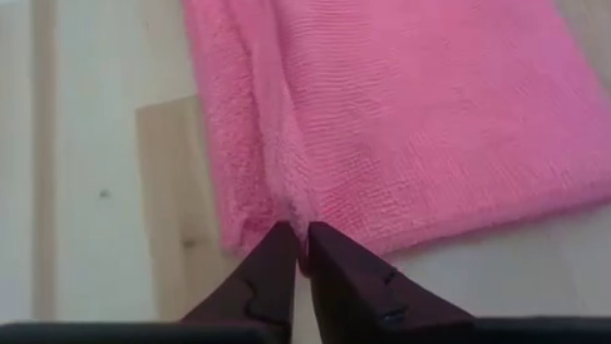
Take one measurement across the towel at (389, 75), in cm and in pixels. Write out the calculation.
Physical size ≈ 14.5 cm
Opposite edges: (203, 108), (574, 44)
Apparent size = √((574 - 203)² + (108 - 44)²) = 376 px
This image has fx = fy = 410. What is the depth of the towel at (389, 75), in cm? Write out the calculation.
Depth = focal length · physical size / apparent size = 410 · 14.5 / 376 = 15.8 cm
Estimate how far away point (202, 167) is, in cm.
15.4
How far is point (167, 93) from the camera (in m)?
0.17
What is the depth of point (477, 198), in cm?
13.6
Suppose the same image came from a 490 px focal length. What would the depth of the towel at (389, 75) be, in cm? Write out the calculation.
Depth = focal length · physical size / apparent size = 490 · 14.5 / 376 = 18.9 cm
